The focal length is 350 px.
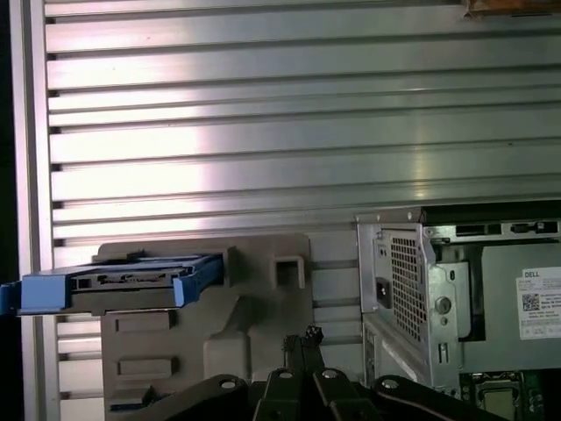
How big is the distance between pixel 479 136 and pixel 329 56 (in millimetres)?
182

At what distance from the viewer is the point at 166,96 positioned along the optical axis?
36.4 cm

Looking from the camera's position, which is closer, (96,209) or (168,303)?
(168,303)

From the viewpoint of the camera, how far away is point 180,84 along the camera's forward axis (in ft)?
1.194

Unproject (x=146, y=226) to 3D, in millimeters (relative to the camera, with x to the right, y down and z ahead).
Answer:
(-140, 13, 361)

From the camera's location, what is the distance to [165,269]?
224 mm

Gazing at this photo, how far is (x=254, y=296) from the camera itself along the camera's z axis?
35.5 centimetres

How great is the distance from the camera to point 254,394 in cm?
11.0

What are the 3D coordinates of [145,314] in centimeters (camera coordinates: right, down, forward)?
(-13.4, 9.9, 34.2)

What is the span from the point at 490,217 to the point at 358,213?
0.169 metres

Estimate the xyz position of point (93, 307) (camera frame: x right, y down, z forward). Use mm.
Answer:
(-112, 56, 206)

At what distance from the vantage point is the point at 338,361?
0.358m

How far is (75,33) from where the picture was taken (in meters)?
0.365

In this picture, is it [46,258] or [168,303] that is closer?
[168,303]

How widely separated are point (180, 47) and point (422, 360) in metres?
0.364

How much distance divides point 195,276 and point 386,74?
0.291m

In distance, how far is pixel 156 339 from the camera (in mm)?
347

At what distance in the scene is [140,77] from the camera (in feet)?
1.194

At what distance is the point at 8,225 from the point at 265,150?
28.8cm

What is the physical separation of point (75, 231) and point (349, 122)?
30.9 centimetres
